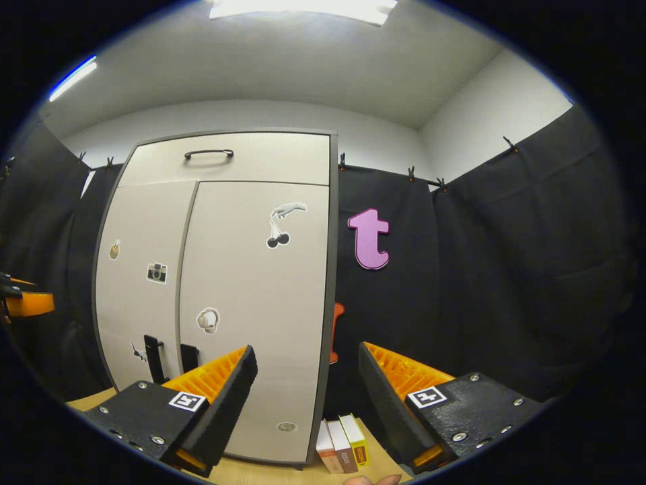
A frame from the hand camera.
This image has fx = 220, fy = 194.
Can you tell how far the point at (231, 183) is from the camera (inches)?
Looks like 12.8 inches.
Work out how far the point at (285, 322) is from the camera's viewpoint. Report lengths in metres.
Roughly 0.296 metres from the viewpoint.
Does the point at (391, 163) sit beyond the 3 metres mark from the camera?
no
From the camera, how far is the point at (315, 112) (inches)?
Roughly 48.1 inches from the viewpoint.
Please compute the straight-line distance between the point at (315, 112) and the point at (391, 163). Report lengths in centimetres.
Somewhere around 65.8 centimetres.
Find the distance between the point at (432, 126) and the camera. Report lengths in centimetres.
Maybe 114.8 centimetres.
